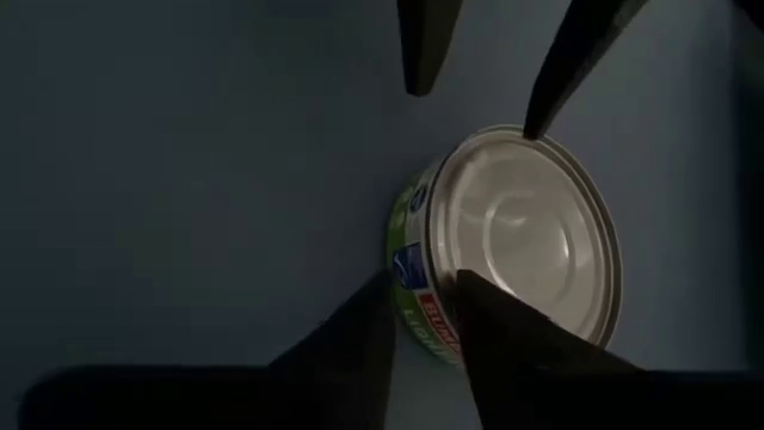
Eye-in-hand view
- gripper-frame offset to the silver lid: Right: 3 centimeters; up: 1 centimeter; forward: 2 centimeters.
